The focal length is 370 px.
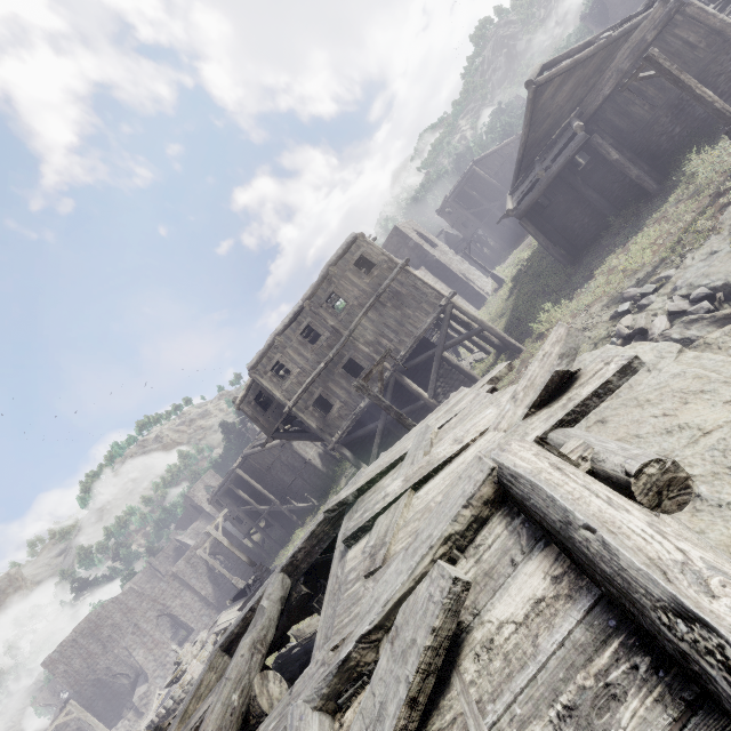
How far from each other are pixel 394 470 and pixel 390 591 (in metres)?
3.06

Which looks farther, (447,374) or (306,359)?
(447,374)

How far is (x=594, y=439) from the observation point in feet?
8.36

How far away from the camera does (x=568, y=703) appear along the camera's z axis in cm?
142

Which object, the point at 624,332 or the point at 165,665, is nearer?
the point at 624,332

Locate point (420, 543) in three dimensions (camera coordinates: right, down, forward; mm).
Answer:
(386, 1237, 2545)

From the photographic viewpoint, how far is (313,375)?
59.8ft

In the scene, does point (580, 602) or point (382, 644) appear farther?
point (382, 644)

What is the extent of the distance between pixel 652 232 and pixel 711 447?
469 inches

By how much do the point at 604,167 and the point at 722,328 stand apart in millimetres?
14034

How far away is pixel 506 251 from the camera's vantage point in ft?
150

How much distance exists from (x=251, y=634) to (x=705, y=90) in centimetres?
1914

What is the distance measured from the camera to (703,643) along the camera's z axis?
1.12 meters

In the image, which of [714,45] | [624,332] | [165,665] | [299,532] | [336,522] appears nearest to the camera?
[336,522]

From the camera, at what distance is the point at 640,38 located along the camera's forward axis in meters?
15.8

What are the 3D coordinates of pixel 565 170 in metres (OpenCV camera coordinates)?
(10.61, -10.31, 19.34)

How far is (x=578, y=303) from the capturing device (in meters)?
15.9

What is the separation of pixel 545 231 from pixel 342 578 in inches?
903

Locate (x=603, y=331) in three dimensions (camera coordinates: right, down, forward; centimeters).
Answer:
(808, -114, 1241)

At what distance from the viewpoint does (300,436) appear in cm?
2045

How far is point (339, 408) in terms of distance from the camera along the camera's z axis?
18.2 m

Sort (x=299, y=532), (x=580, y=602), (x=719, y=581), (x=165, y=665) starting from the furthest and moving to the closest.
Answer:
(x=165, y=665)
(x=299, y=532)
(x=580, y=602)
(x=719, y=581)

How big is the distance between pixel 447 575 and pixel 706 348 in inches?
404
